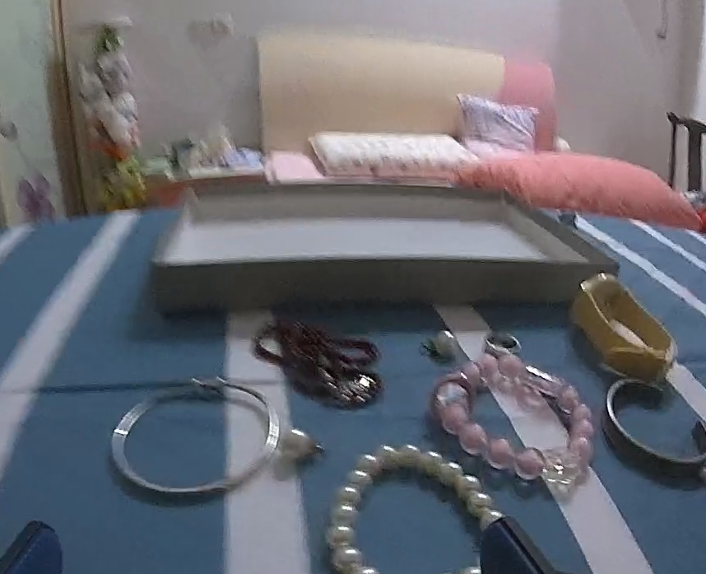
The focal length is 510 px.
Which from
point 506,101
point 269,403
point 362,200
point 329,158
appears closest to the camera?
point 269,403

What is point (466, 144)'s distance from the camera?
2.248 meters

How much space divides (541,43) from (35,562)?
2850 mm

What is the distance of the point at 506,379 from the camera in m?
0.258

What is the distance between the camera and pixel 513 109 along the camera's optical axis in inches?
90.26

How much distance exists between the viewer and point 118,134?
1926 millimetres

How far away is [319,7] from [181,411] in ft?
7.588

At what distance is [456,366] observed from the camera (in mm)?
268

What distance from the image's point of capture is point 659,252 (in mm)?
519

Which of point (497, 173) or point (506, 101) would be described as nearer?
point (497, 173)

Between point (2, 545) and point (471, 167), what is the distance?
1.683 meters

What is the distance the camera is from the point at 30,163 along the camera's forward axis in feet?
5.170

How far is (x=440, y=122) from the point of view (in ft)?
7.647

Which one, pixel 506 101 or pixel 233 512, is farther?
pixel 506 101

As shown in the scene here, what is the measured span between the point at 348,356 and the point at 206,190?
0.283 meters

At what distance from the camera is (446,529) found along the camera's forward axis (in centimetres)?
16.7

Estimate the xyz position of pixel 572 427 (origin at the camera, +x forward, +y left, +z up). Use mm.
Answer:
(220, -107, -61)

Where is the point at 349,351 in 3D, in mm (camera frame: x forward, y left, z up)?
(276, 2, -35)

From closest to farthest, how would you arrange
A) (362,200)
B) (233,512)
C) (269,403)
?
(233,512) → (269,403) → (362,200)

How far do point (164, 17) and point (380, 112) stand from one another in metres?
1.071

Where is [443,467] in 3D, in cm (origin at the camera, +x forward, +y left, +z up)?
(19.1, -3.7, -7.0)

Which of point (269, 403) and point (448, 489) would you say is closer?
point (448, 489)

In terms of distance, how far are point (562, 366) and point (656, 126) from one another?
124.12 inches
